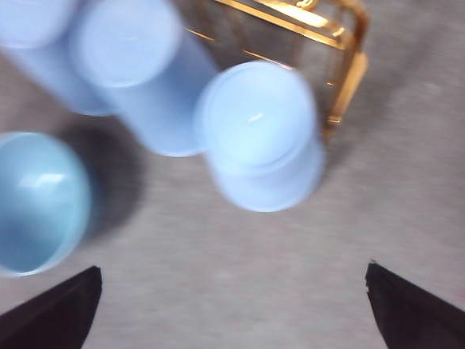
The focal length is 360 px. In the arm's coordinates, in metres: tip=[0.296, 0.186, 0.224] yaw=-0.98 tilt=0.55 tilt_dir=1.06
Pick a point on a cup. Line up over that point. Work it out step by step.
Cup: pixel (256, 119)
Spot straight below the gripper: (294, 250)
Offset right in the picture ~ -0.003 m
Offset up in the picture ~ 0.071 m
Picture right, in the arm's axes = (cos(yaw), sin(yaw)) = (cos(-0.98), sin(-0.98)) = (0.557, -0.830)
Picture up, in the arm's axes = (-sin(yaw), cos(yaw)) = (0.830, 0.557)
Move = offset right * picture right + offset up * picture up = -0.003 * (0.557, -0.830) + 0.071 * (0.830, 0.557) = (0.057, 0.042) m
Goal = tip + move = (0.296, 0.186) + (0.057, 0.042) = (0.353, 0.228) m
Length of the move = sqrt(0.057**2 + 0.042**2) = 0.071 m
Already lined up (within 0.02 m)? 0.071 >= 0.02, so no
